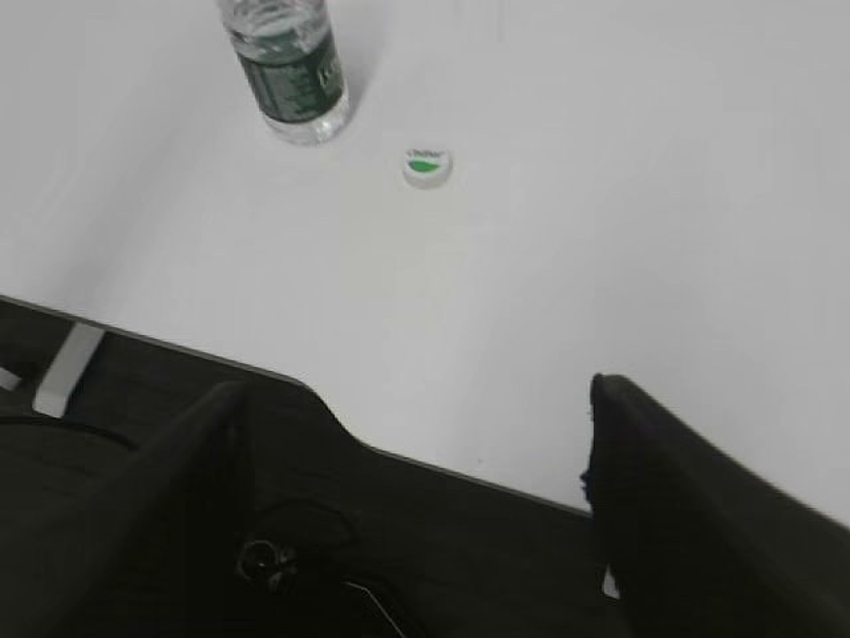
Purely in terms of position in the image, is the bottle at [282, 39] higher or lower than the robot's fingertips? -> In the image, the bottle at [282, 39] appears higher than the robot's fingertips.
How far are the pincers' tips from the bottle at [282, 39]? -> Estimated at 30.3 centimetres.
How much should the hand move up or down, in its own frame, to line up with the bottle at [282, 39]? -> Go 5.2 centimetres up.
